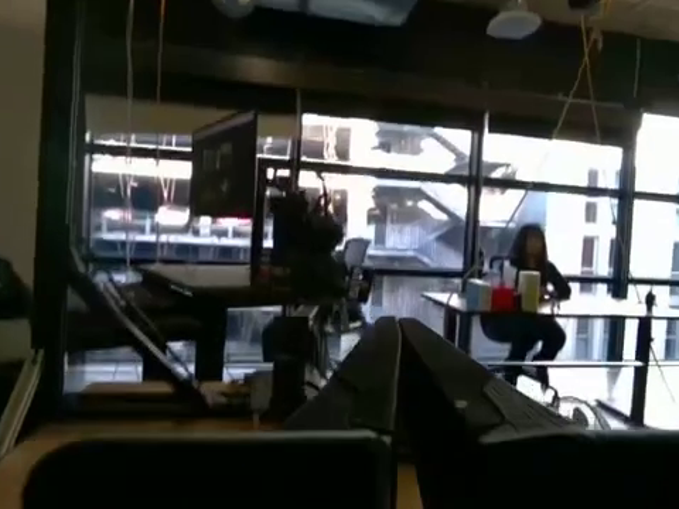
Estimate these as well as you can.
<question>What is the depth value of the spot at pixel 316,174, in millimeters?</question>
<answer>3823</answer>
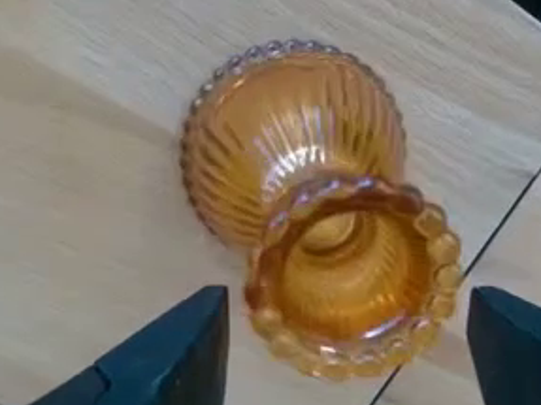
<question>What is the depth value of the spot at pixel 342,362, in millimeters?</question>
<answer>106</answer>
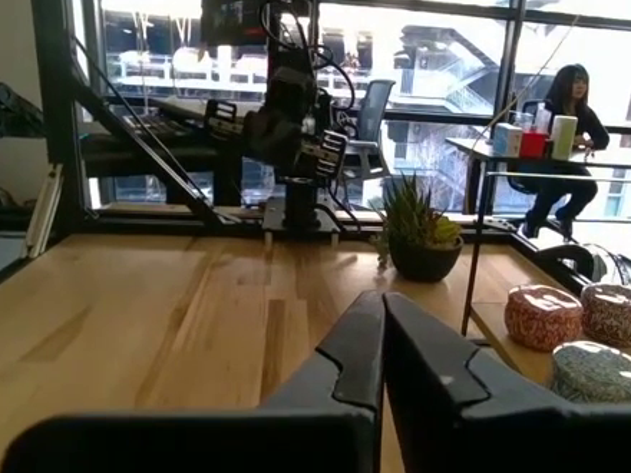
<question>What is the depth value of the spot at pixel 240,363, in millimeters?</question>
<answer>437</answer>
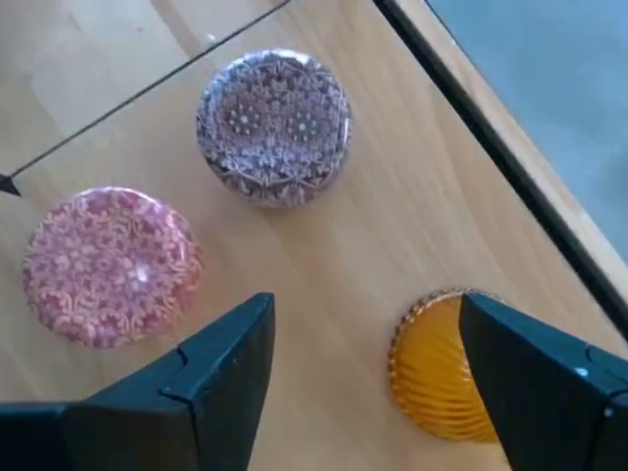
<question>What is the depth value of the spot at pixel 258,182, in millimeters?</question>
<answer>162</answer>
